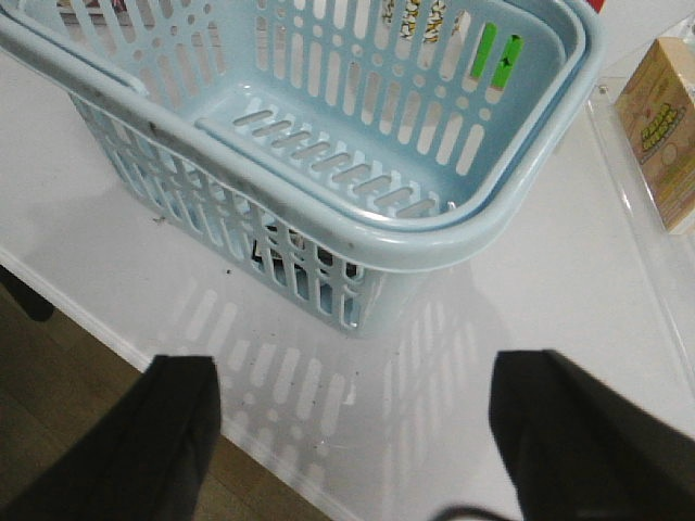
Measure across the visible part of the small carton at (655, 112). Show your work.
True span ≈ 14.4 cm
Edges: (655, 41), (655, 204)
Span in the image = 204 - 41 = 163 px
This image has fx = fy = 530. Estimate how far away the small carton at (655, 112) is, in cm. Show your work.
Depth = focal length · true span / span in the image = 530 · 14.4 / 163 = 46.8 cm
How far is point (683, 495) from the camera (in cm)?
6.4
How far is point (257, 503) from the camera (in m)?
1.036
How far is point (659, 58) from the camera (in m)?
0.468
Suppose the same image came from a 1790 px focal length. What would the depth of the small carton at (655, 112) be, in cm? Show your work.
Depth = focal length · true span / span in the image = 1790 · 14.4 / 163 = 158.1 cm
